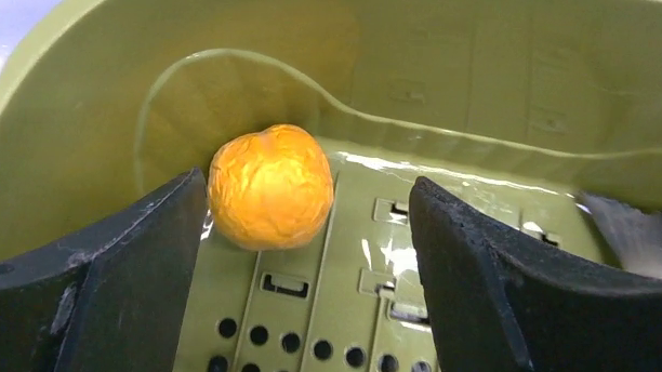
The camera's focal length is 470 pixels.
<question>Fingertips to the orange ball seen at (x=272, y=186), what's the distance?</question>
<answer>Around 3.9 centimeters, I'd say.</answer>
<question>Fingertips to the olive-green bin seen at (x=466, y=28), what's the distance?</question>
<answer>Around 7.0 centimeters, I'd say.</answer>
